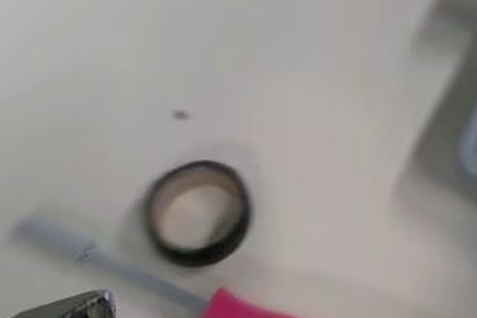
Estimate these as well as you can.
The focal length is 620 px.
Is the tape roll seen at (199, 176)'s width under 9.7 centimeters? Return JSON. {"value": true}
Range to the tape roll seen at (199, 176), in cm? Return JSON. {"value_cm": 24}
